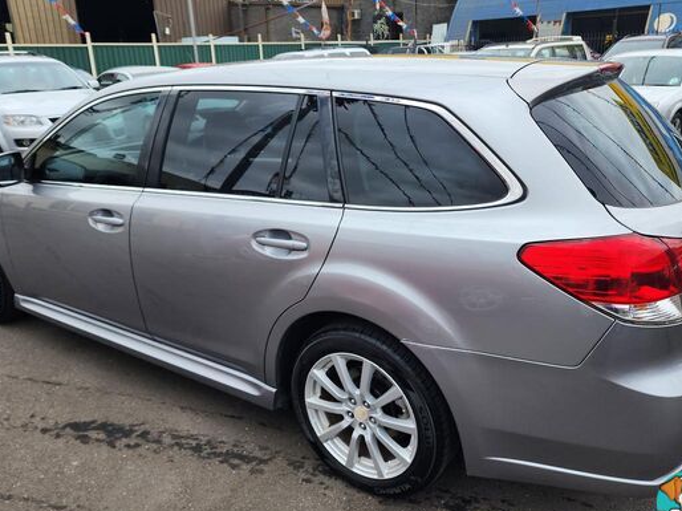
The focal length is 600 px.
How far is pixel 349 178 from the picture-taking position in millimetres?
2367

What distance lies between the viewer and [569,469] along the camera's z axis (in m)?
2.04

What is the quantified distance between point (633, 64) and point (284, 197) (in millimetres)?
8893

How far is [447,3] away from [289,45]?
16.4 m

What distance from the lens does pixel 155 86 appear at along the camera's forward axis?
3072 mm

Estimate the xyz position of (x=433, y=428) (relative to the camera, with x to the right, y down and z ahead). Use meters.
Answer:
(0.34, 0.63, 2.23)

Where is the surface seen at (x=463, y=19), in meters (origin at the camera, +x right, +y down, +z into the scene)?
(6.83, -13.13, 32.74)

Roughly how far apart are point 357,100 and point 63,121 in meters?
2.04

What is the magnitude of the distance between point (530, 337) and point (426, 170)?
0.70 meters

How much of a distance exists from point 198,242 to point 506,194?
1392mm

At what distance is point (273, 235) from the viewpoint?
2457 millimetres

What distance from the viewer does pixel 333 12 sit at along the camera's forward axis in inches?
1338

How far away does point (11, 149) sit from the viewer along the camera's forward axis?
8.52 meters

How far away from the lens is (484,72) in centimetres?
235

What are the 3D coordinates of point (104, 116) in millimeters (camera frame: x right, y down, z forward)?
(-1317, -776, 3332)

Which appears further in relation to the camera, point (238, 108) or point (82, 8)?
point (82, 8)

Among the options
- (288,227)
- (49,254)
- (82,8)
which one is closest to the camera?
(288,227)

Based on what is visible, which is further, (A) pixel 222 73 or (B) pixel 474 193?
(A) pixel 222 73

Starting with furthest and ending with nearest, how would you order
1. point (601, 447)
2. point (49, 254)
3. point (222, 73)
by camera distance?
point (49, 254) > point (222, 73) > point (601, 447)

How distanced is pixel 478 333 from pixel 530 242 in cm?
35

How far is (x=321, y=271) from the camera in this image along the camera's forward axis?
2.31m

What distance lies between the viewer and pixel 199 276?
274 centimetres

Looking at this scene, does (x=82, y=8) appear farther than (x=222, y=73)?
Yes
